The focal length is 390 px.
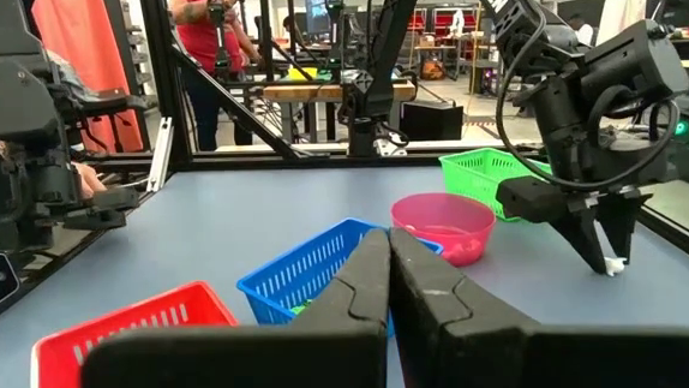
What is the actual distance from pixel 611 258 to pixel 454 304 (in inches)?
17.01

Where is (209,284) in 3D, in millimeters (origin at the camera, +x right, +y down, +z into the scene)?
(-142, 95, 413)

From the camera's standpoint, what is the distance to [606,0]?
349.6 centimetres

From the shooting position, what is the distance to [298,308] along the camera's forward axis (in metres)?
0.355

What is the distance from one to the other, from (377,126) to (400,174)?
0.109 m

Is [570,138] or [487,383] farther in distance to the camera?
[570,138]

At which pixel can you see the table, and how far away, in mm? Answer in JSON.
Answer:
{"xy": [313, 201], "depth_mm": 615}

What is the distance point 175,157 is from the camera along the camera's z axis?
2.491 ft

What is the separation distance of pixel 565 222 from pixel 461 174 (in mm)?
187

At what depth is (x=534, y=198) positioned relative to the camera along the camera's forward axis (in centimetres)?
37.7

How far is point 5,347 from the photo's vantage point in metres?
0.333

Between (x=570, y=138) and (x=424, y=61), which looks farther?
(x=424, y=61)

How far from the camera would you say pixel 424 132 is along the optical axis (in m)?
2.517

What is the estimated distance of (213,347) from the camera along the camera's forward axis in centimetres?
3.5

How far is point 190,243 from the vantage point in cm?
49.9

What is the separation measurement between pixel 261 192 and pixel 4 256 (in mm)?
344

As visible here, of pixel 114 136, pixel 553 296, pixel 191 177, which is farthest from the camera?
pixel 114 136

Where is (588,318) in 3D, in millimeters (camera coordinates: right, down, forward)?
(215, 110, 342)

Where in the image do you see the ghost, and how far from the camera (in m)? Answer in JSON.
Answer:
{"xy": [615, 264], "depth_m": 0.400}
